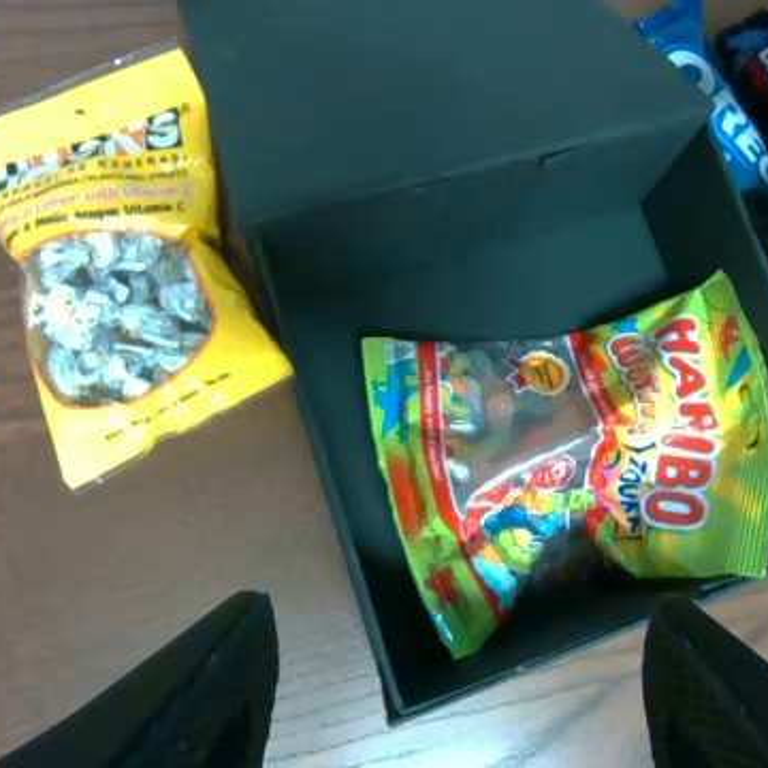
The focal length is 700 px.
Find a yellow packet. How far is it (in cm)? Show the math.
Location: (88, 161)
Edge pixels: (25, 298), (219, 232)
Apparent span = √((219 − 25)² + (298 − 232)²) = 205 px
True span ≈ 8.3 cm
Distance from the camera = focal length × true span / apparent span = 700 × 8.3 / 205 = 28.3 cm
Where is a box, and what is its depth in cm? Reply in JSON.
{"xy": [472, 156], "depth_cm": 26.6}
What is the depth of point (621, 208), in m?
0.348
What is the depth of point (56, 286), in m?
0.285
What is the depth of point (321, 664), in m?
0.300
